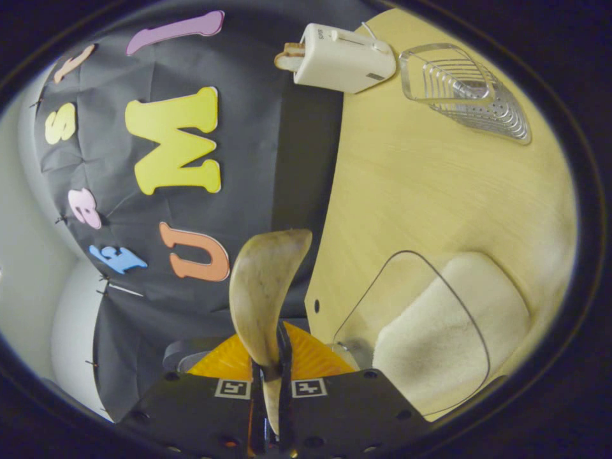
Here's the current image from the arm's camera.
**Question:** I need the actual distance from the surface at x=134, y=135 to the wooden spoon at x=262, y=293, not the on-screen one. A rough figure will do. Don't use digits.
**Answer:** Sixty-eight centimetres

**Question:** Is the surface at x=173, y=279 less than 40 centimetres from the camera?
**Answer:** No

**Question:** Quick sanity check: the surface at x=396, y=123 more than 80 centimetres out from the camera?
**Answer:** No

